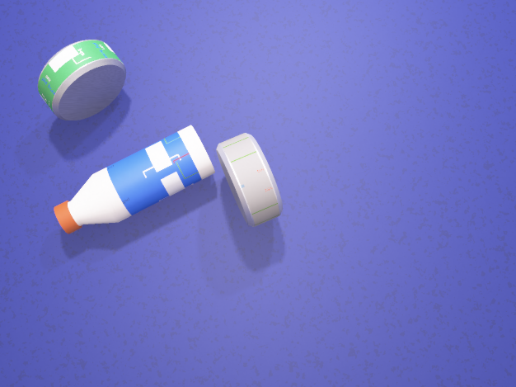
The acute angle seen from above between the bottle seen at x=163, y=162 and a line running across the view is 28 deg.
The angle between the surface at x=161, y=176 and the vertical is 59 deg.
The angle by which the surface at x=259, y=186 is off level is 26 deg.
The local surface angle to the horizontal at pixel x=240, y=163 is 7 deg.
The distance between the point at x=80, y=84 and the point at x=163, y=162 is 110 millimetres.
